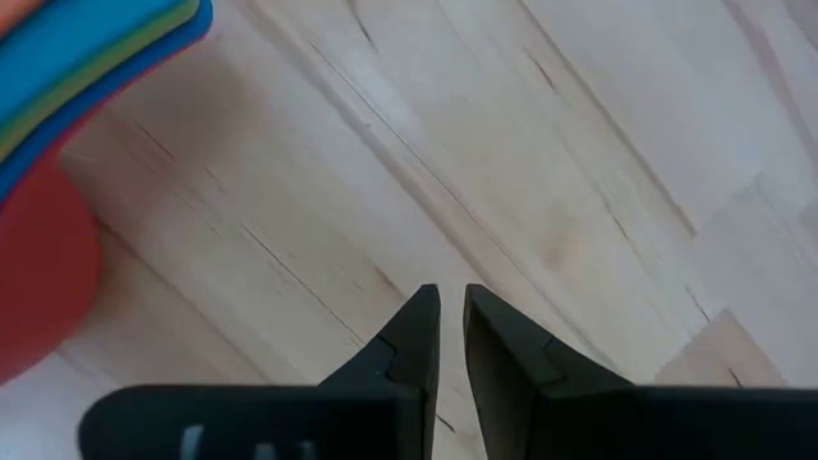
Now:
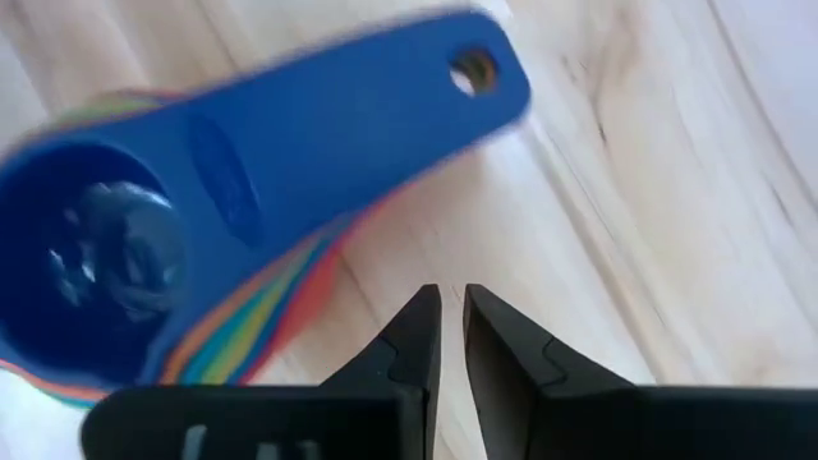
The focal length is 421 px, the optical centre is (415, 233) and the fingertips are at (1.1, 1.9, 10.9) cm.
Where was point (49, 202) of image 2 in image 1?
out of view
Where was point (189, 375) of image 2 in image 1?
out of view
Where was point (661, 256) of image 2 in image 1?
[456, 154]
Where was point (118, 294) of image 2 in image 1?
out of view
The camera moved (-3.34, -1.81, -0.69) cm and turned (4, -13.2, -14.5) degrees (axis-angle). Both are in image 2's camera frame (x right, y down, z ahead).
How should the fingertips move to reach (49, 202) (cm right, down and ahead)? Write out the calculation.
Match in image 1: out of view, so can't triangulate
Depth by eye ≈ 9.5 cm
Right of the camera = (x − centre x) × depth / focal length = (49 − 415) × 9.5 / 421 = -8.3 cm
Down from the camera = (y − centre y) × depth / focal length = (202 − 233) × 9.5 / 421 = -0.7 cm
From the fingertips = (right, down, depth) − fingertips = (-8.3, -0.7, 9.5) − (1.1, 1.9, 10.9) = (-9.4, -2.6, -1.4) cm
If I closed now, would that point be between the fingertips? no
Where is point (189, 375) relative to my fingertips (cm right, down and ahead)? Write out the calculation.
Match in image 1: out of view, so can't triangulate
Depth by eye ≈ 9.4 cm
Right of the camera = (x − centre x) × depth / focal length = (189 − 415) × 9.4 / 421 = -5.0 cm
Down from the camera = (y − centre y) × depth / focal length = (375 − 233) × 9.4 / 421 = 3.2 cm
From the fingertips = (right, down, depth) − fingertips = (-5.0, 3.2, 9.4) − (1.1, 1.9, 10.9) = (-6.1, 1.3, -1.5) cm
If I closed now, would that point be between the fingertips? no
